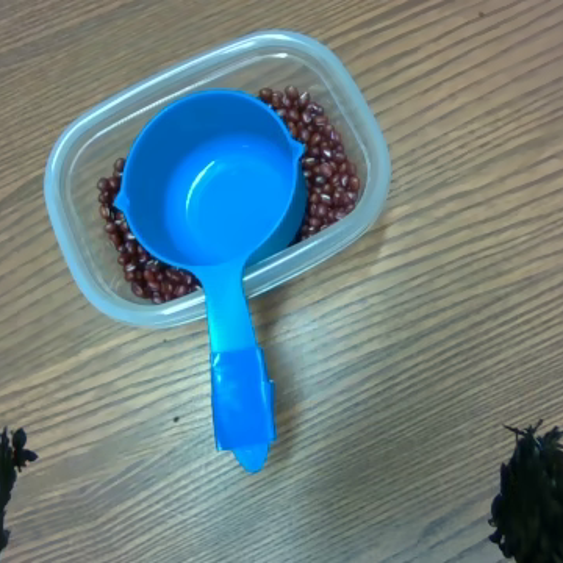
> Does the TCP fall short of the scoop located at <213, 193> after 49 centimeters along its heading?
no
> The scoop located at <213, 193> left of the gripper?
yes
